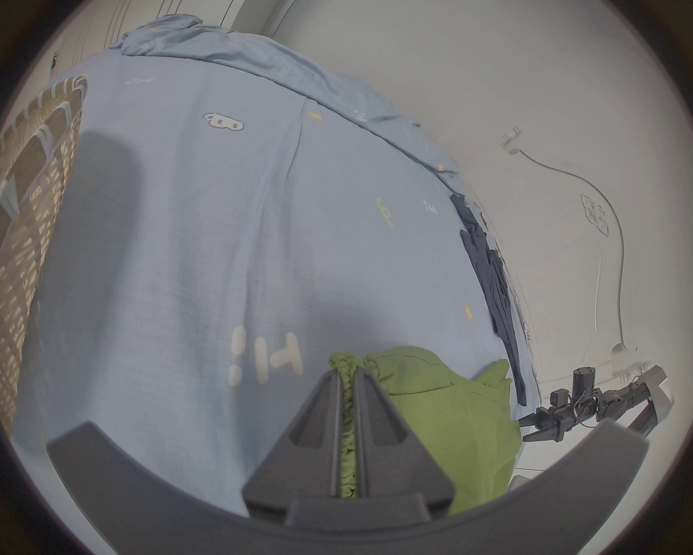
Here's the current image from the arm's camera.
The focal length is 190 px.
The real-world distance between point column 362, row 229 and point column 317, row 160 is approximately 111 millimeters.
The real-world distance between point column 411, row 192 and point column 341, row 287 is approximately 303 millimeters.
The real-world distance between point column 469, row 218 and point column 499, row 196 is approximately 586 millimeters.
